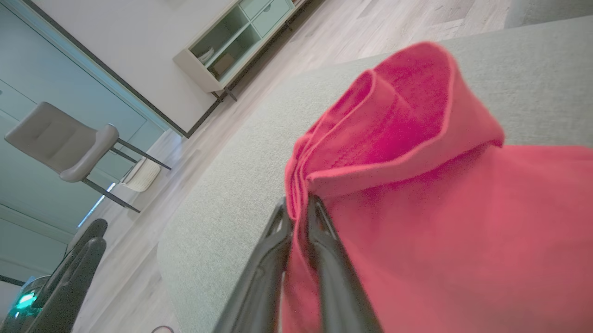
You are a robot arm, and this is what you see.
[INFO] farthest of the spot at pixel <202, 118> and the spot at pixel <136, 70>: The spot at pixel <202, 118>.
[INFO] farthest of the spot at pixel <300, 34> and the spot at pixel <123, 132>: The spot at pixel <123, 132>.
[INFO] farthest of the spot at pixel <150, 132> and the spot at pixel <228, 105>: The spot at pixel <150, 132>.
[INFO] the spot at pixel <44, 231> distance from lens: 2.18 m.
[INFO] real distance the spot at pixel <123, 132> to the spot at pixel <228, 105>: 1.42 m.
